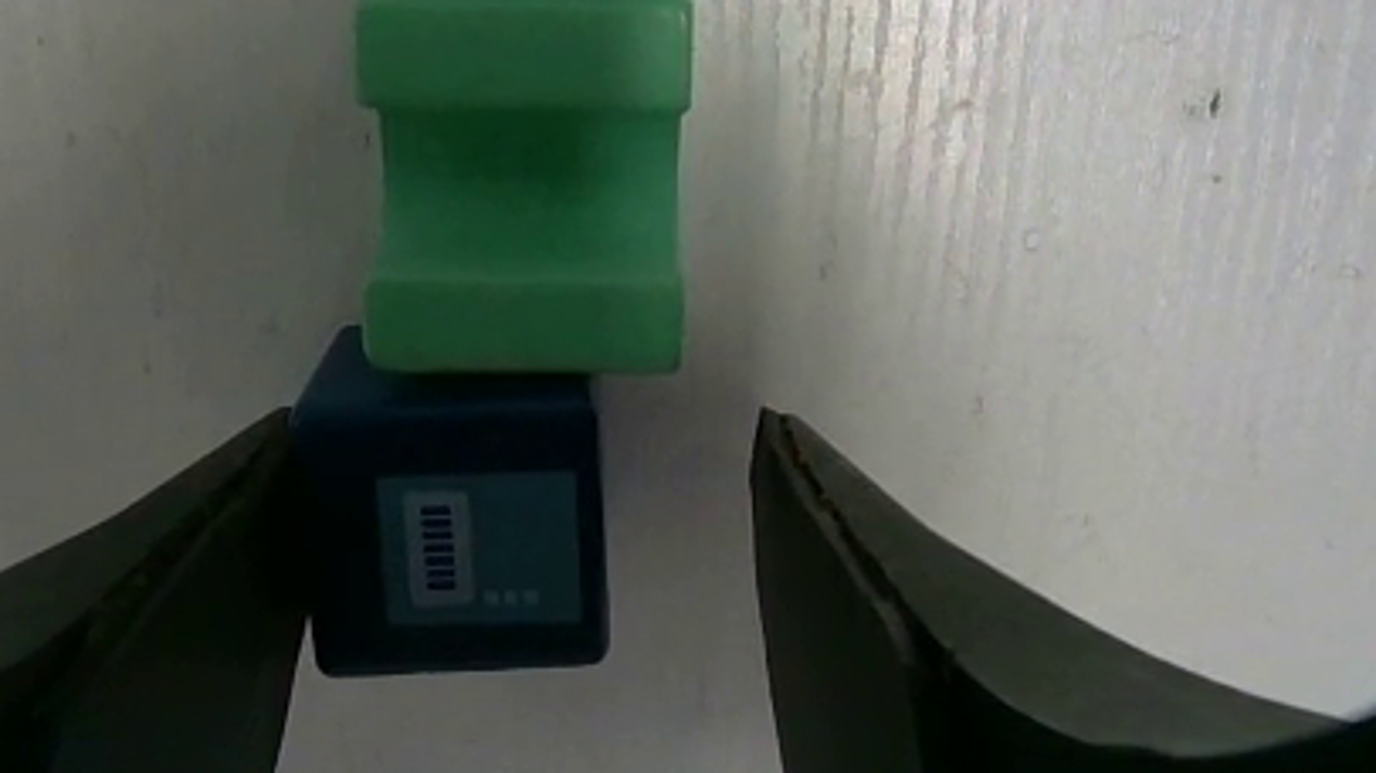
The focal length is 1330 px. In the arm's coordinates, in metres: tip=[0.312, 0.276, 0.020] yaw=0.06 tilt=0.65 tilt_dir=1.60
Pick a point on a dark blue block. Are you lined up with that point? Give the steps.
Dark blue block: at (449, 483)
Going straight down, the gripper lands at: (534, 445)
Gap right in the image ~ -0.008 m
Gap up in the image ~ 0.004 m
Image right, in the arm's axes = (cos(yaw), sin(yaw)) = (cos(0.06), sin(0.06)) = (0.998, 0.060)
Image up, in the arm's axes = (-sin(yaw), cos(yaw)) = (-0.060, 0.998)
Move = gap right * image right + gap up * image up = -0.008 * (0.998, 0.060) + 0.004 * (-0.060, 0.998) = (-0.008, 0.004) m
Target = tip + move = (0.312, 0.276) + (-0.008, 0.004) = (0.304, 0.280) m
Length of the move = sqrt((-0.008)**2 + 0.004**2) = 0.009 m
Lined up (within 0.02 m)? 0.009 < 0.02, so yes
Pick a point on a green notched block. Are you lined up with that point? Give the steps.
Green notched block: at (527, 25)
Going straight down, the gripper lands at: (534, 445)
Gap right in the image ~ 0.000 m
Gap up in the image ~ 0.047 m
Image right, in the arm's axes = (cos(yaw), sin(yaw)) = (cos(0.06), sin(0.06)) = (0.998, 0.060)
Image up, in the arm's axes = (-sin(yaw), cos(yaw)) = (-0.060, 0.998)
Move = gap right * image right + gap up * image up = 0.000 * (0.998, 0.060) + 0.047 * (-0.060, 0.998) = (-0.003, 0.047) m
Target = tip + move = (0.312, 0.276) + (-0.003, 0.047) = (0.309, 0.323) m
Length of the move = sqrt((-0.003)**2 + 0.047**2) = 0.047 m
Lined up (within 0.02 m)? 0.047 >= 0.02, so no
